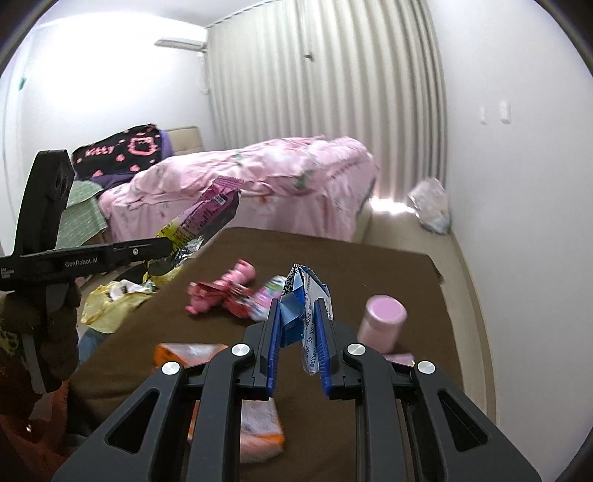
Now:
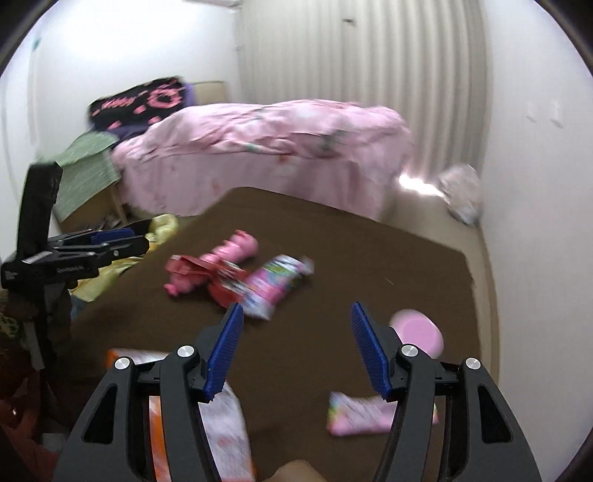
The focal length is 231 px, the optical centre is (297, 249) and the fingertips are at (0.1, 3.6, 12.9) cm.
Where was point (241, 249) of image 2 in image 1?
[243, 274]
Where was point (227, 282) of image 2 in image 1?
[238, 298]
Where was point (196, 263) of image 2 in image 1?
[211, 286]
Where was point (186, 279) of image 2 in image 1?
[204, 300]
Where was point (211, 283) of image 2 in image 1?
[225, 300]
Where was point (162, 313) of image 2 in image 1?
[186, 328]
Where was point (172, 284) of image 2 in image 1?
[191, 306]
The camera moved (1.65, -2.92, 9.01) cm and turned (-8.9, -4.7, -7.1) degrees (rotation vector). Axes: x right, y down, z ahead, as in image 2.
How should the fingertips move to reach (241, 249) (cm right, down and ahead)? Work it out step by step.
Match in image 1: (243, 274)
Lens distortion: small
Without the rotation = (243, 274) rotated by (8.9, 4.7, 7.1) degrees = (262, 232)
Parallax in x = 262 - 241 = 21 px
Pixels from centre = 262 - 297 = -35 px
Depth = (focal length · move right - pixels from centre · move ahead) / parallax = (231 · 1.65 - (-35) · 9.01) / 21 = (381.15 - (-315.35)) / 21 = 696.5 / 21 = 33.2 cm
Right of the camera = (x - centre x) · depth / focal length = (241 - 297) · 33.2 / 231 = -8.0 cm
Down from the camera = (y - centre y) · depth / focal length = (249 - 249) · 33.2 / 231 = 0.0 cm
Offset = (right, down, depth) - fingertips = (-8.0, 0.0, 33.2) - (0.1, 3.6, 12.9) = (-8.1, -3.6, 20.3) cm
Is that point where the fingertips would close? no
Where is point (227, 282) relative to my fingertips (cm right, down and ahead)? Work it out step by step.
Match in image 1: (238, 298)
Lens distortion: small
Without the rotation = (238, 298) rotated by (8.9, 4.7, 7.1) degrees = (255, 255)
Parallax in x = 255 - 227 = 28 px
Pixels from centre = 255 - 297 = -42 px
Depth = (focal length · move right - pixels from centre · move ahead) / parallax = (231 · 1.65 - (-42) · 9.01) / 28 = (381.15 - (-378.42)) / 28 = 759.57 / 28 = 27.1 cm
Right of the camera ≈ -8.6 cm
Down from the camera ≈ 4.1 cm
Offset = (right, down, depth) - fingertips = (-8.6, 4.1, 27.1) - (0.1, 3.6, 12.9) = (-8.7, 0.5, 14.2) cm
Is that point where the fingertips would close? no
